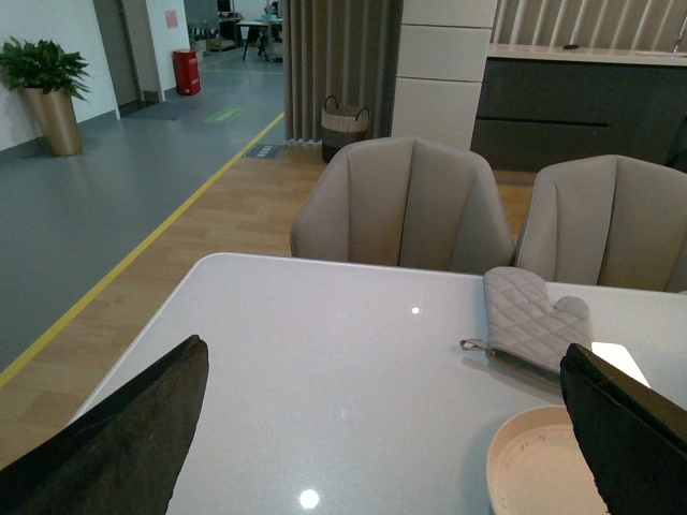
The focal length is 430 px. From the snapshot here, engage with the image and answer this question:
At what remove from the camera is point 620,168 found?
2.896 feet

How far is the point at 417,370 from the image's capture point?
0.583 m

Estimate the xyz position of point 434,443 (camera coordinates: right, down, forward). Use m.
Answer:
(0.103, 0.204, 0.483)

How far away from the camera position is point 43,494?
57 millimetres

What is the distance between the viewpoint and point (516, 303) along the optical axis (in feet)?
2.221

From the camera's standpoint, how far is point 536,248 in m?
0.863

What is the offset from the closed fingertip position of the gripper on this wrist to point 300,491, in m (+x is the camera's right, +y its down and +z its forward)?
(-0.053, 0.211, 0.331)

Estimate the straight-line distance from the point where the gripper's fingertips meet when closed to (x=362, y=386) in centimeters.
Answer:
47.6

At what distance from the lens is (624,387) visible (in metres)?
0.082

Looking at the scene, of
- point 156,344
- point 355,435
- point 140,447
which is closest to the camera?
point 140,447

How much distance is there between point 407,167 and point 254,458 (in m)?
0.662

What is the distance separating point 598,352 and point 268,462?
1.602ft

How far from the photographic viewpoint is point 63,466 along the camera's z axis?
6.1cm

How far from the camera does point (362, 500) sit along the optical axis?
0.427m

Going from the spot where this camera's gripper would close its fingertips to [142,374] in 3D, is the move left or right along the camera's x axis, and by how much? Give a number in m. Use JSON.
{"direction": "left", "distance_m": 0.048}

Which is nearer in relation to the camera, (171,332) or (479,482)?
(479,482)

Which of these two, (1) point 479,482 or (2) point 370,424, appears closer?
(1) point 479,482

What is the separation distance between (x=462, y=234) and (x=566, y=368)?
871mm

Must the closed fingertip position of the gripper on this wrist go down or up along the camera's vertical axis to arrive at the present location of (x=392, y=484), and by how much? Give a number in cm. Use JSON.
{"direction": "down", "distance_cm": 20.8}

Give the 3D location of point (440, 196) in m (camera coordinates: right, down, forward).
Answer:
(0.211, -0.144, 0.926)

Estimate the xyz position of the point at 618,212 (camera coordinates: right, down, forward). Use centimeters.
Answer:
(58.3, -10.7, 89.8)

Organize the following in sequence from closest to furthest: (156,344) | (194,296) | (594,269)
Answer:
(156,344)
(194,296)
(594,269)

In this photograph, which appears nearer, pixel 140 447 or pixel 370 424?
pixel 140 447

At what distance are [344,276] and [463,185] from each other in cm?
33.7

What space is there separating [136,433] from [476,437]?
490mm

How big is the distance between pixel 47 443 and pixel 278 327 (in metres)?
0.599

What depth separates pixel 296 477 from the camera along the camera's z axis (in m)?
0.445
